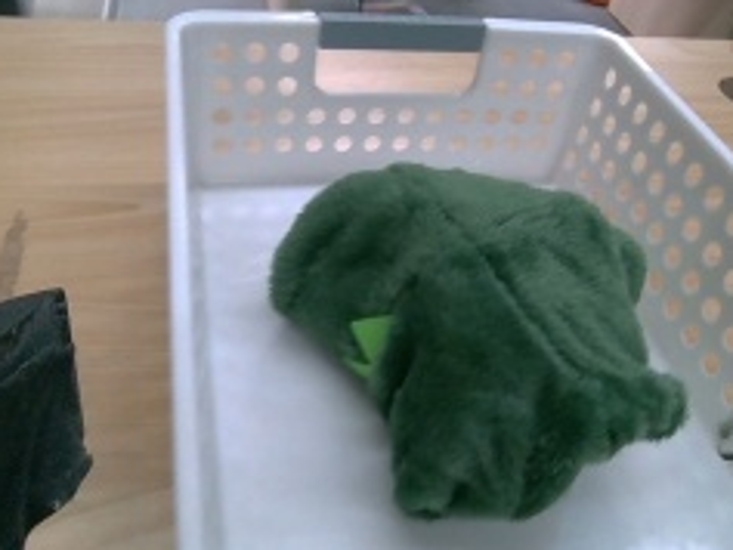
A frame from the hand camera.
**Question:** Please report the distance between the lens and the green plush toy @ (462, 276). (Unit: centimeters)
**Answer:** 20.9 centimeters

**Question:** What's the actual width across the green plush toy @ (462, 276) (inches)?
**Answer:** 4.1 inches

